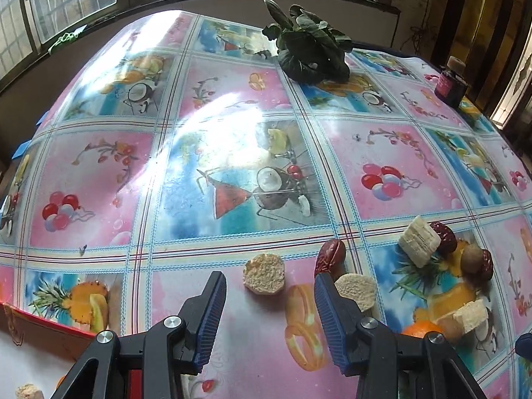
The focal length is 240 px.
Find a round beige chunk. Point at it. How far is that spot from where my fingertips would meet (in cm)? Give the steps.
Where the fingertips would meet: pixel (268, 284), depth ≈ 13.1 cm
Round beige chunk: pixel (264, 270), depth ≈ 13.1 cm
Ahead = object depth − fingertip depth = 13.1 − 13.1 = 0.0 cm
Right of the fingertips ≈ -0.2 cm
Down from the fingertips ≈ -0.8 cm
Straight-line distance = √(ahead² + right² + down²) = √(0.0² + (-0.2)² + (-0.8)²) = 0.8 cm
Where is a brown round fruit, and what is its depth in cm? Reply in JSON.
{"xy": [448, 239], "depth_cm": 14.2}
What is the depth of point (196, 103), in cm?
23.6
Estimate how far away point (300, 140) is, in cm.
20.8
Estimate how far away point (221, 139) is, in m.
0.21
